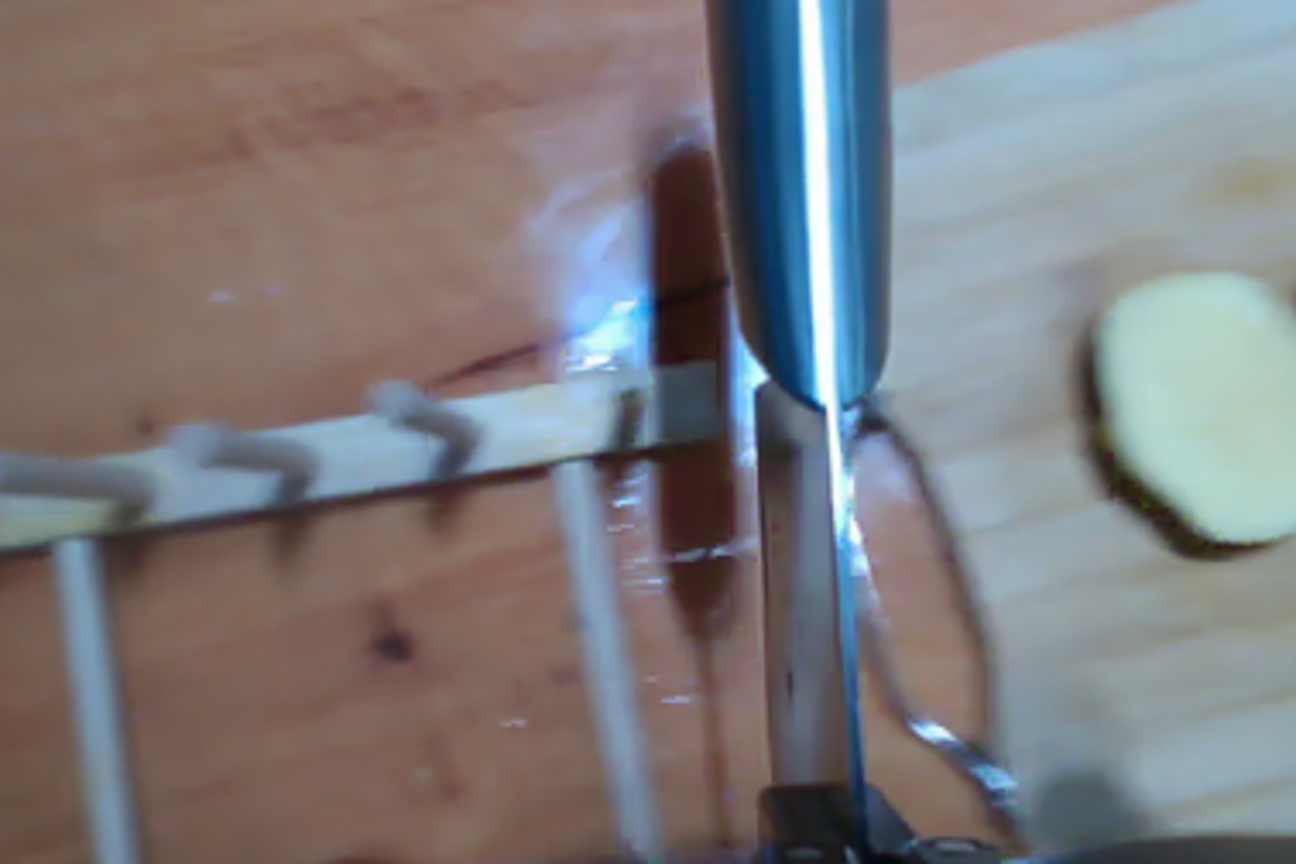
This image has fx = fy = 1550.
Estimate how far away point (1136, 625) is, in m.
0.375
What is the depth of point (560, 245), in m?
0.409
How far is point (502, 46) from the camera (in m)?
0.413
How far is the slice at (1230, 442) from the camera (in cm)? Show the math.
Real size ~ 6.5 cm
Endpoints: (1158, 279), (1274, 539)
Size in pixels = sqrt((1274 - 1158)**2 + (539 - 279)**2) = 285 px
Depth = focal length * real size / size in pixels = 1550 * 6.5 / 285 = 35.4 cm
